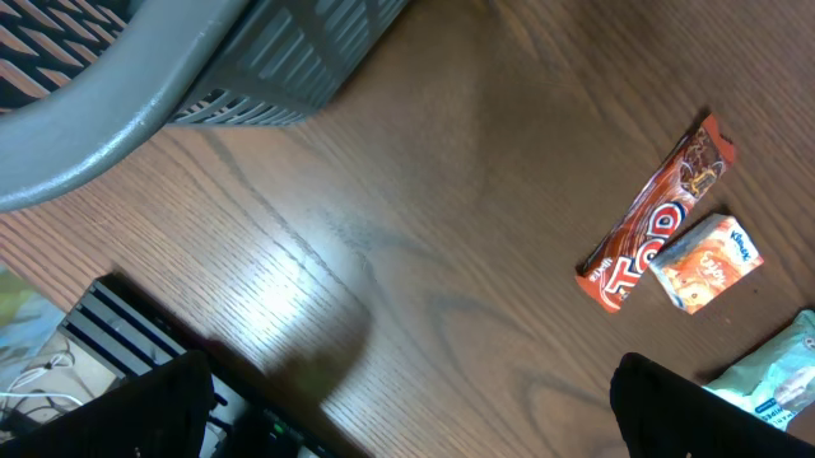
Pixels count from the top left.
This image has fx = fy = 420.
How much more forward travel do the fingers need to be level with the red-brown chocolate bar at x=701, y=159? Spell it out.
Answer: two hundred fifty-seven millimetres
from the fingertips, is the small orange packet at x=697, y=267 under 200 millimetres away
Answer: nope
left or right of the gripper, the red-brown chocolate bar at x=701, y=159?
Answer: right
